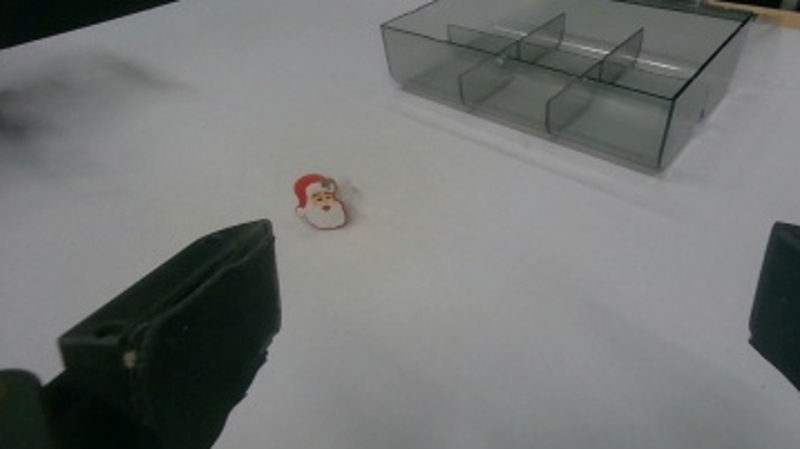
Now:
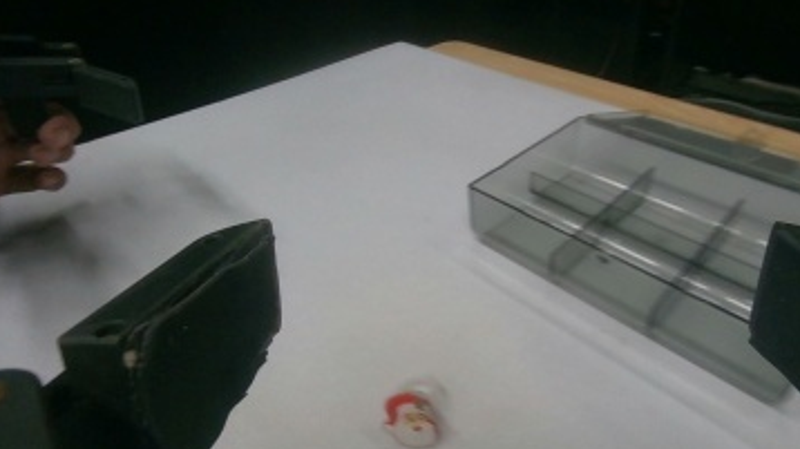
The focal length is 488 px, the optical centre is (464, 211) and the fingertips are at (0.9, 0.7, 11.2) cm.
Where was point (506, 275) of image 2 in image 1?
[424, 112]
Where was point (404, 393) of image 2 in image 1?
[311, 175]
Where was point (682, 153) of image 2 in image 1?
out of view
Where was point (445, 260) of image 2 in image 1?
[366, 104]
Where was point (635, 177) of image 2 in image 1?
[547, 21]
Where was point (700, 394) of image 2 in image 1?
[592, 175]
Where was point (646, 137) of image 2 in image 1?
out of view
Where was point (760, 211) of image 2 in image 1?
[658, 37]
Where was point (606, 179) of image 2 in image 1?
[524, 33]
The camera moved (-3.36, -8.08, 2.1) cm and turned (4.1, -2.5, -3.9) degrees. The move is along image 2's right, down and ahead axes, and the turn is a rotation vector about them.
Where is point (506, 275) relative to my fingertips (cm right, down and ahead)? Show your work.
Same point in image 1: (424, 112)
Lens distortion: small
Corrected for the turn = (424, 112) rotated by (-4.1, 2.5, 3.9) degrees = (451, 146)
Parallax in y = 146 − 275 = -129 px
Pixels from centre = 146 − 211 = -65 px
Depth = (focal length × move down − pixels from centre × move ahead) / parallax = (488 × (-8.08) − (-65) × 2.1) / (-129) = (-3943.04 − (-136.5)) / (-129) = -3806.54 / (-129) = 29.5 cm
Right of the camera = (x − centre x) × depth / focal length = (506 − 464) × 29.5 / 488 = 2.5 cm
Down from the camera = (y − centre y) × depth / focal length = (275 − 211) × 29.5 / 488 = 3.9 cm
From the fingertips = (right, down, depth) − fingertips = (2.5, 3.9, 29.5) − (0.9, 0.7, 11.2) = (1.6, 3.2, 18.3) cm
Between the fingers? no
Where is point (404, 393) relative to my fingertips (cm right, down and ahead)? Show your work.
Same point in image 1: (311, 175)
Lens distortion: small
Corrected for the turn = (311, 175) rotated by (-4.1, 2.5, 3.9) degrees = (336, 201)
Parallax in y = 201 − 393 = -192 px
Pixels from centre = 201 − 211 = -10 px
Depth = (focal length × move down − pixels from centre × move ahead) / parallax = (488 × (-8.08) − (-10) × 2.1) / (-192) = (-3943.04 − (-21)) / (-192) = -3922.04 / (-192) = 20.4 cm
Right of the camera = (x − centre x) × depth / focal length = (404 − 464) × 20.4 / 488 = -2.5 cm
Down from the camera = (y − centre y) × depth / focal length = (393 − 211) × 20.4 / 488 = 7.6 cm
From the fingertips = (right, down, depth) − fingertips = (-2.5, 7.6, 20.4) − (0.9, 0.7, 11.2) = (-3.4, 6.9, 9.2) cm
Between the fingers? no
